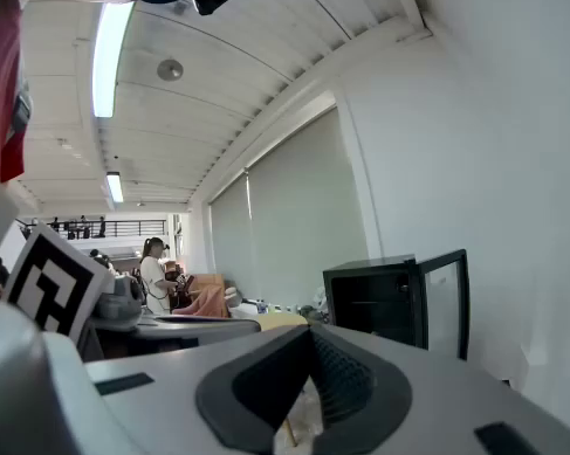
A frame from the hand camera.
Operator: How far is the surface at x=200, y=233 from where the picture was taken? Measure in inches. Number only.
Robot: 154.0
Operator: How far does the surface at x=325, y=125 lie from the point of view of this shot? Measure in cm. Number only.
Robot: 166.3
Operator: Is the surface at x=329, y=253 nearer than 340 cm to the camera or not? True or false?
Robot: True.
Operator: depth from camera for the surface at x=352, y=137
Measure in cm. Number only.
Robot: 126.7
